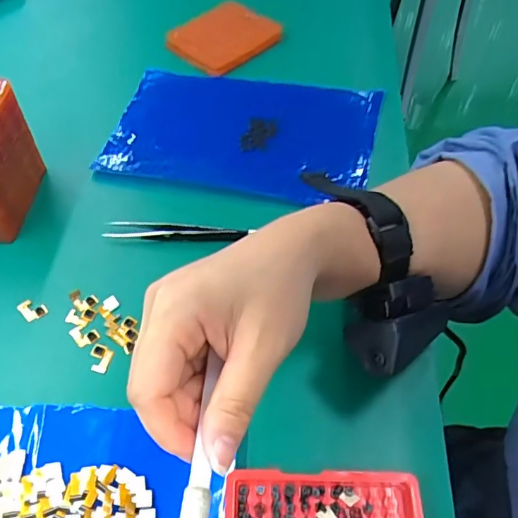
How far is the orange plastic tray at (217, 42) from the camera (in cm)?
50.2
